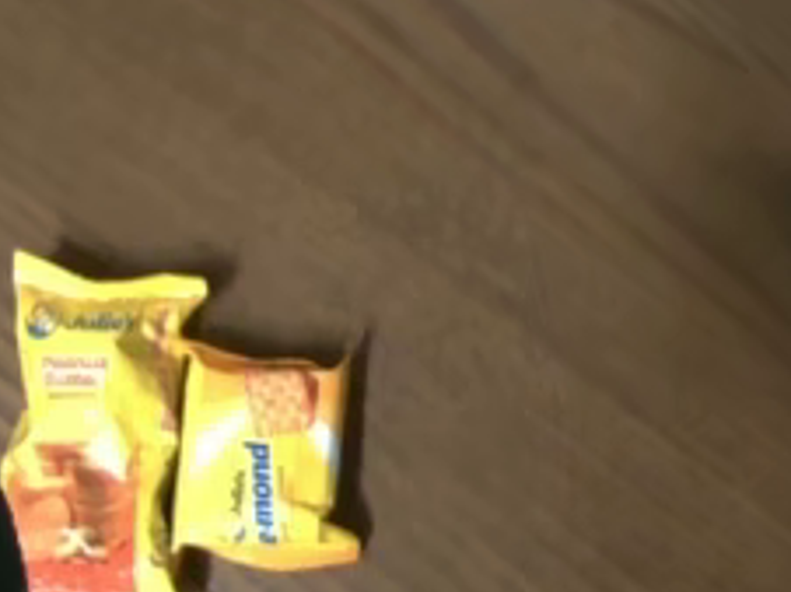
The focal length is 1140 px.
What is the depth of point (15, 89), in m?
0.426
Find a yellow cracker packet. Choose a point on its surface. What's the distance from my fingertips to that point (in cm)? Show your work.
Where the fingertips would meet: pixel (521, 547), depth ≈ 9.5 cm
Yellow cracker packet: pixel (85, 474), depth ≈ 36.5 cm
Forward = object depth − fingertip depth = 36.5 − 9.5 = 27.0 cm
Right of the fingertips ≈ -14.3 cm
Down from the fingertips ≈ 7.2 cm
Total distance = √(forward² + right² + down²) = √(27.0² + (-14.3)² + 7.2²) = 31.4 cm
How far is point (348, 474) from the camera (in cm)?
40.2
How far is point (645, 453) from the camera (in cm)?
42.1
